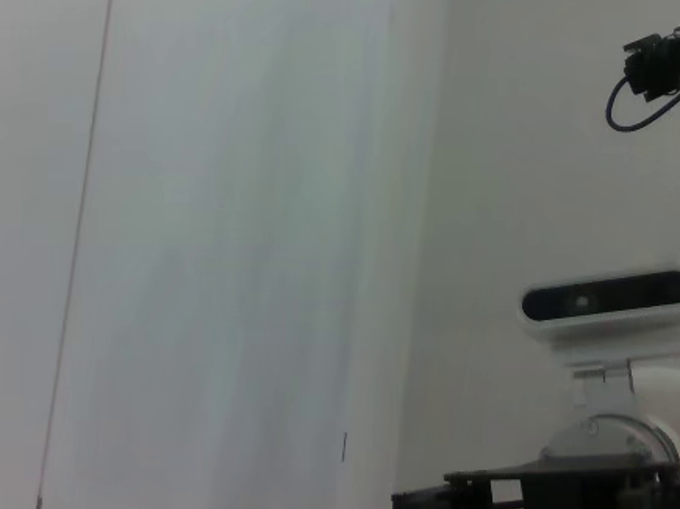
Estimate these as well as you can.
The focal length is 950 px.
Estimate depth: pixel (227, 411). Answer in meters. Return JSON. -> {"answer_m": 1.0}
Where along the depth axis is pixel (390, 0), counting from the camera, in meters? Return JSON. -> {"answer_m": 1.3}
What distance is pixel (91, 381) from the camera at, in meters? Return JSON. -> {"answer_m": 0.7}
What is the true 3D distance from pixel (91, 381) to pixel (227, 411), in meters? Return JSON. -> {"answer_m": 0.3}
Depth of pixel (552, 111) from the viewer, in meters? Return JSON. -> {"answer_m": 1.6}
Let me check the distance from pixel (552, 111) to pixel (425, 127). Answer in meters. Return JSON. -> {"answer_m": 0.2}
